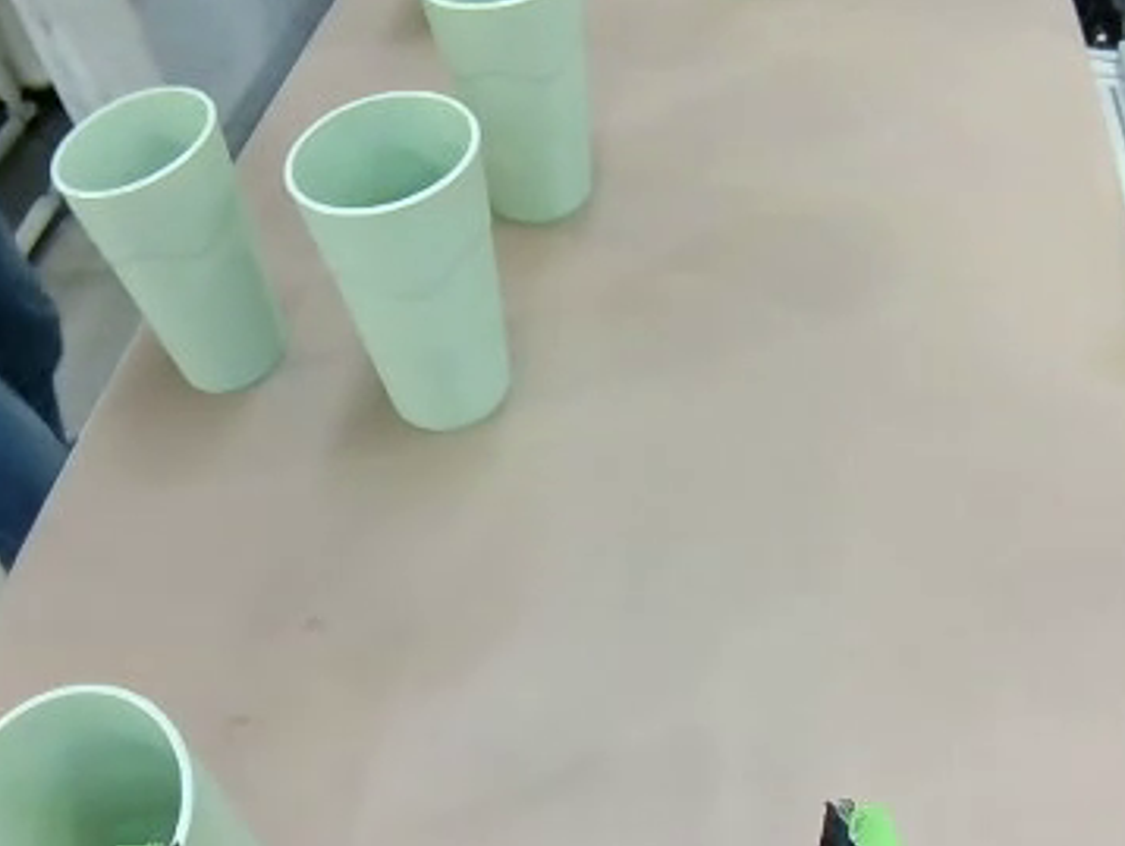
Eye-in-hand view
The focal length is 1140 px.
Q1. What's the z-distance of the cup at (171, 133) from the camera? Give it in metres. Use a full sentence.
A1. The cup at (171, 133) is at a depth of 0.570 metres.

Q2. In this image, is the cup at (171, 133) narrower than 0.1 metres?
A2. yes

